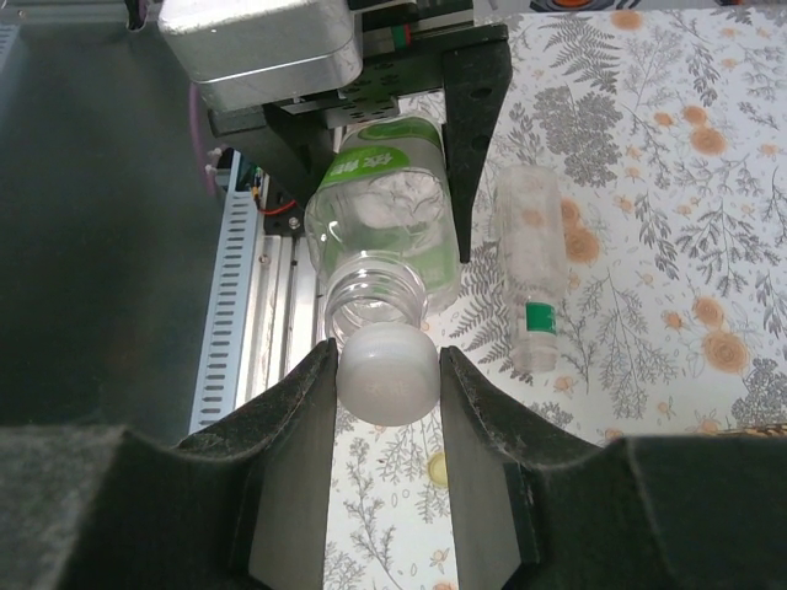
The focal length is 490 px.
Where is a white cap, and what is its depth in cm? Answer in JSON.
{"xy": [389, 368], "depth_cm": 13.9}
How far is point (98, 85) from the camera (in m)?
0.637
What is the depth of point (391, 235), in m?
0.181
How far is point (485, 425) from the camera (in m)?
0.084
